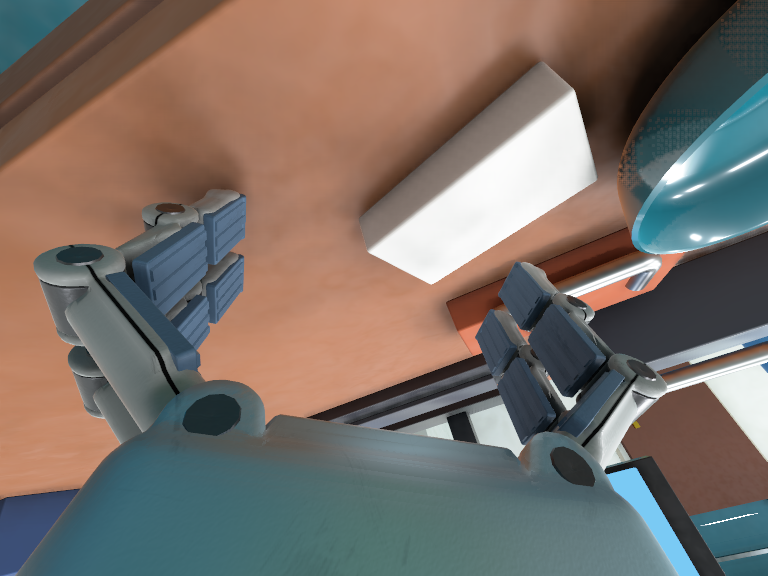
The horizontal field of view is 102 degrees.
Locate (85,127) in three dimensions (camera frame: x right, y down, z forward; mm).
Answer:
(-96, -51, 101)

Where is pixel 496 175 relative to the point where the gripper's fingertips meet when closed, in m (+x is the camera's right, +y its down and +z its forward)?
(0.050, -0.040, -0.019)

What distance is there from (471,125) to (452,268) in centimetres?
7.7

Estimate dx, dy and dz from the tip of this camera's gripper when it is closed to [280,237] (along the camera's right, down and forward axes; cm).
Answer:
(-5.0, -2.0, 1.3)

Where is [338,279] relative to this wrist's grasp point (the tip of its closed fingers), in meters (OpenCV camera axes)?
(-0.026, 0.000, 0.057)

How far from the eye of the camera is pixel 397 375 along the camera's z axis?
433mm

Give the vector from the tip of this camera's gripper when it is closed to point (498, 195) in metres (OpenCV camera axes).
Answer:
(0.055, -0.035, -0.008)

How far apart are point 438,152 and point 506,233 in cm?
5.9

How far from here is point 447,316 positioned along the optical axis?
303 mm

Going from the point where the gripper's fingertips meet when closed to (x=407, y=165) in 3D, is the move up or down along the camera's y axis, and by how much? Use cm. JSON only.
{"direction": "up", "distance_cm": 5.0}

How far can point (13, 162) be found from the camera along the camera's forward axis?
10.4 cm

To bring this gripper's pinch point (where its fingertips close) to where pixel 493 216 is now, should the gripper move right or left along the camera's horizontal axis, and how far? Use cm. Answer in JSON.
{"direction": "right", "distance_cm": 5.7}

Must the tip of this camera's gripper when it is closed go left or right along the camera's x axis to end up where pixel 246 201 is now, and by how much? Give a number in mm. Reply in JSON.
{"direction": "left", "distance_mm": 57}

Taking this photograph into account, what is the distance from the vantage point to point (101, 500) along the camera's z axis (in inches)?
1.38

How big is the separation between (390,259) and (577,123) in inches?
3.70

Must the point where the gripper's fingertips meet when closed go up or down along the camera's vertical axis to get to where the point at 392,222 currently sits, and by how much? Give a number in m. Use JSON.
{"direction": "up", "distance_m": 0.024}

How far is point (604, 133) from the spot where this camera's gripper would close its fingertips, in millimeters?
135

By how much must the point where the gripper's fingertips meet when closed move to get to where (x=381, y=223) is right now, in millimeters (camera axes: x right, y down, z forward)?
(2, -25, 1)

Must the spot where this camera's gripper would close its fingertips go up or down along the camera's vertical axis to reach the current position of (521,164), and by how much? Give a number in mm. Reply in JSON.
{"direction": "up", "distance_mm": 44}

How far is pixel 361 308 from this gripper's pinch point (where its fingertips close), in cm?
10.2
